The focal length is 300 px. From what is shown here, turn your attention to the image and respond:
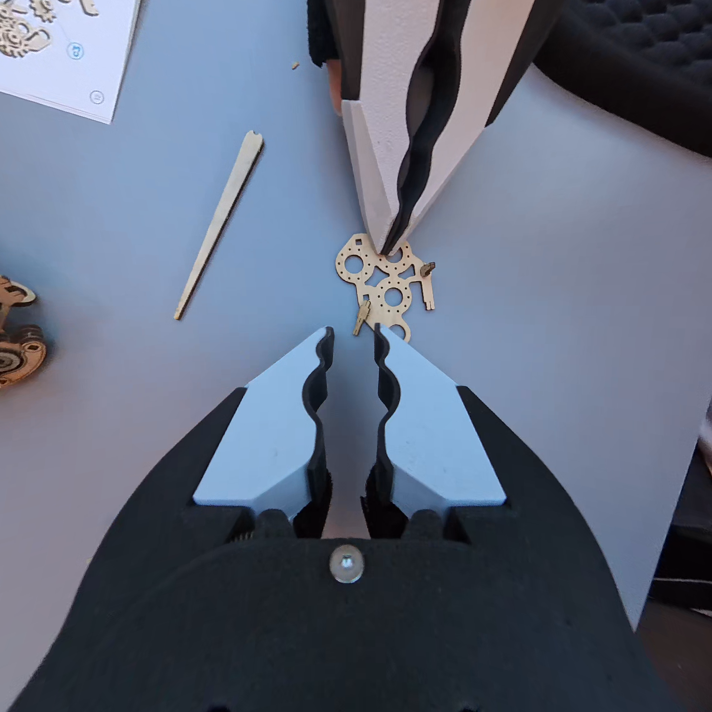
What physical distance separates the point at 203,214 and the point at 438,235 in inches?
4.96

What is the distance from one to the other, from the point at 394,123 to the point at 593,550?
13.9 centimetres

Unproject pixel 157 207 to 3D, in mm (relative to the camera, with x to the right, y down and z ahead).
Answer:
(-102, -76, 154)

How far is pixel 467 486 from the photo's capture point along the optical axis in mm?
66

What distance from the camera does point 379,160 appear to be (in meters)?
0.12

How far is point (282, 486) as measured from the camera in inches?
2.63

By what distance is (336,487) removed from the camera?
16.3 centimetres

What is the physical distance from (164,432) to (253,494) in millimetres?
120

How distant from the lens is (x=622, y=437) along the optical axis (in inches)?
6.87

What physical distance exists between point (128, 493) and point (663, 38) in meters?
0.36

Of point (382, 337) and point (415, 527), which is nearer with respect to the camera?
point (415, 527)

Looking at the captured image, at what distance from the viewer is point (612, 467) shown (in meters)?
0.17

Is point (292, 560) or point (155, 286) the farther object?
point (155, 286)

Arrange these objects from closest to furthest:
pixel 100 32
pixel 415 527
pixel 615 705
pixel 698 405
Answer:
pixel 615 705 → pixel 415 527 → pixel 100 32 → pixel 698 405

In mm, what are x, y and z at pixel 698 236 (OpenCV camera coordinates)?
(202, -71, 176)

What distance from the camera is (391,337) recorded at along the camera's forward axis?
121 mm

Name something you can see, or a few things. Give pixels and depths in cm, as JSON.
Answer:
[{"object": "grey table", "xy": [115, 231], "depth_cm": 15.3}, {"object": "long tapered wooden stick", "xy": [219, 227], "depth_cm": 15.4}, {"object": "small tan wooden peg", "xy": [362, 317], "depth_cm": 15.9}]

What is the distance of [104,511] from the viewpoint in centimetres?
15.4
